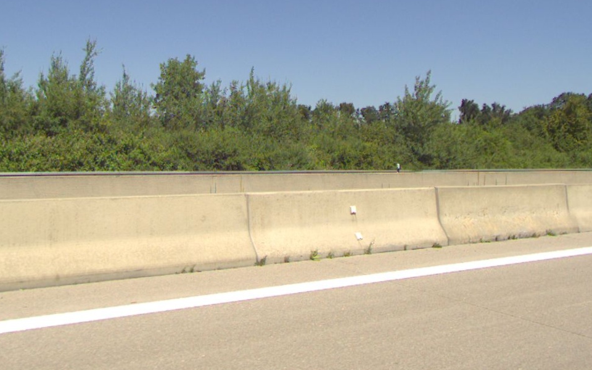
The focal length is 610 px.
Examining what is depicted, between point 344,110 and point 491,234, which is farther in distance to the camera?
point 344,110

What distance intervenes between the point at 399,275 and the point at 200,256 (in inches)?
87.7

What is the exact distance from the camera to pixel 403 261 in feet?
25.6

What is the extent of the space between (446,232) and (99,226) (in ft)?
18.0

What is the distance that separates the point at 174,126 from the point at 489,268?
107 feet

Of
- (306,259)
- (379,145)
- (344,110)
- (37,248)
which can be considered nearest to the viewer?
(37,248)

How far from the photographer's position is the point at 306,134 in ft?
142

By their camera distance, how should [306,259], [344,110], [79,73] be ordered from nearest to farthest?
[306,259]
[79,73]
[344,110]

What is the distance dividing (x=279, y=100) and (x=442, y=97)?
40.3 feet

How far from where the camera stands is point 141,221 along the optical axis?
6.70 metres

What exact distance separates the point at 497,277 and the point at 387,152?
125 feet

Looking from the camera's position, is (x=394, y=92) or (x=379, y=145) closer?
(x=379, y=145)

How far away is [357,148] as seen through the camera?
139 ft

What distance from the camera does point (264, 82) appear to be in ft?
152

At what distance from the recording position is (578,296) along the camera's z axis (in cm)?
648

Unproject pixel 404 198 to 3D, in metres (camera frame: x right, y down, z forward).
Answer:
(1.57, 0.17, 9.40)

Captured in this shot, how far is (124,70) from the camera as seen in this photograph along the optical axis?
42003mm

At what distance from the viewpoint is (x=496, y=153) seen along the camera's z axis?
177 ft

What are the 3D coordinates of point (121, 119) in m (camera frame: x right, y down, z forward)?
(-10.23, -3.65, 34.49)

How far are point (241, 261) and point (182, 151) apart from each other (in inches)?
1080

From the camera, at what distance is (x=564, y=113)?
65266 millimetres

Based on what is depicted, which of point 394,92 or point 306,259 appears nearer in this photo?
point 306,259

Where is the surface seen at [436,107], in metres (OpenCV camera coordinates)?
(10.40, -5.63, 47.28)
